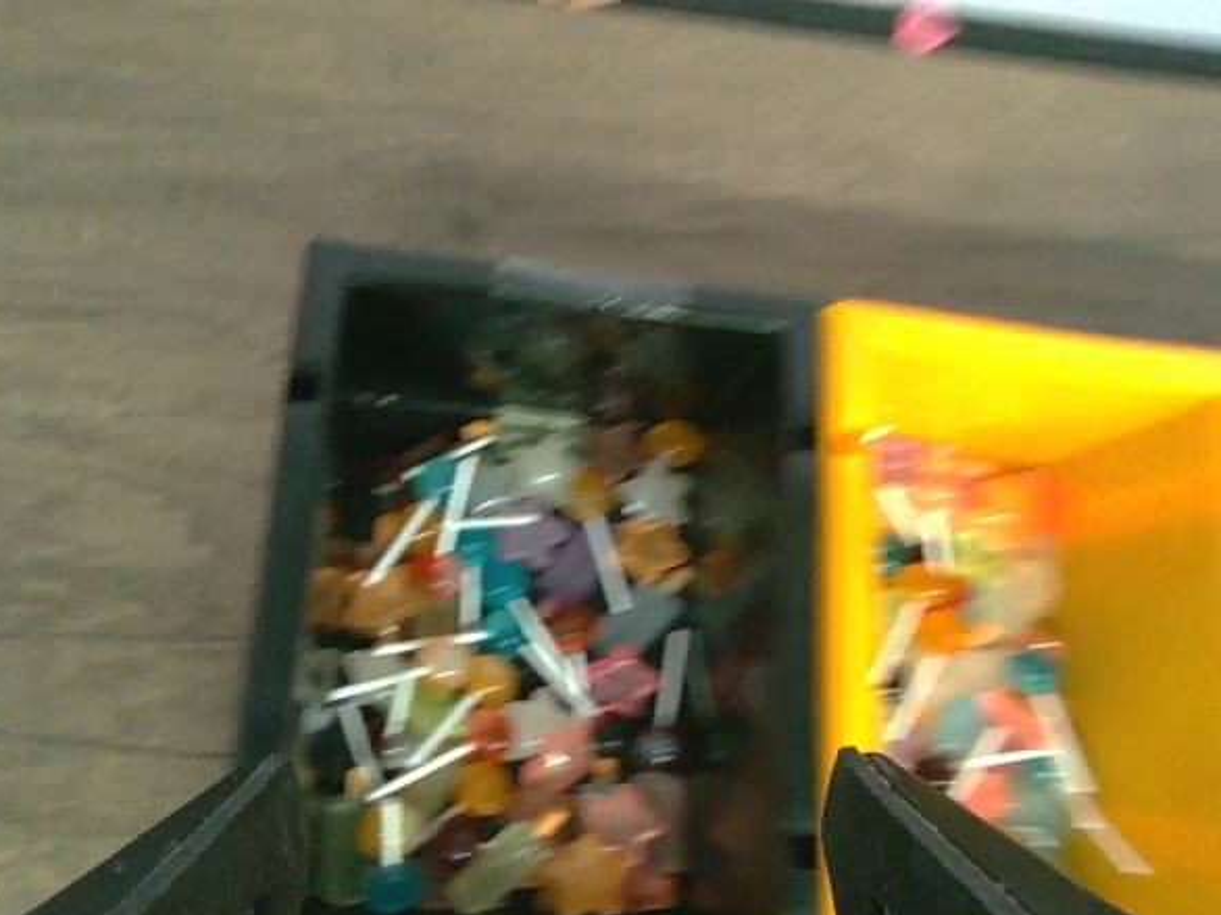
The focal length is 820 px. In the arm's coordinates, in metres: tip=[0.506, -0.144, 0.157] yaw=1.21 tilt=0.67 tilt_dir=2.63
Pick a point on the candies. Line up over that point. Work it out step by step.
Candies: pixel (513, 668)
Going straight down, the gripper lands at: (510, 740)
Offset right in the image ≈ 0.001 m
Offset up in the image ≈ 0.020 m
Image right, in the arm's axes = (cos(yaw), sin(yaw)) = (cos(1.21), sin(1.21)) = (0.353, 0.936)
Image up, in the arm's axes = (-sin(yaw), cos(yaw)) = (-0.936, 0.353)
Move = offset right × image right + offset up × image up = 0.001 × (0.353, 0.936) + 0.020 × (-0.936, 0.353) = (-0.018, 0.008) m
New position = tip + move = (0.506, -0.144) + (-0.018, 0.008) = (0.488, -0.136) m
Distance to move = √((-0.018)² + 0.008²) = 0.01970 m
Lined up already (within 0.02 m)? 0.01970 < 0.02, so yes
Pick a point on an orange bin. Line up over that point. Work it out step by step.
Orange bin: pixel (1161, 524)
Going straight down, the gripper lands at: (510, 740)
Offset right in the image ≈ 0.178 m
Offset up in the image ≈ 0.055 m
Image right, in the arm's axes = (cos(yaw), sin(yaw)) = (cos(1.21), sin(1.21)) = (0.353, 0.936)
Image up, in the arm's axes = (-sin(yaw), cos(yaw)) = (-0.936, 0.353)
Move = offset right × image right + offset up × image up = 0.178 × (0.353, 0.936) + 0.055 × (-0.936, 0.353) = (0.011, 0.186) m
New position = tip + move = (0.506, -0.144) + (0.011, 0.186) = (0.517, 0.042) m
Distance to move = √(0.011² + 0.186²) = 0.186 m
Lined up already (within 0.02 m)? 0.186 ≥ 0.02, so no
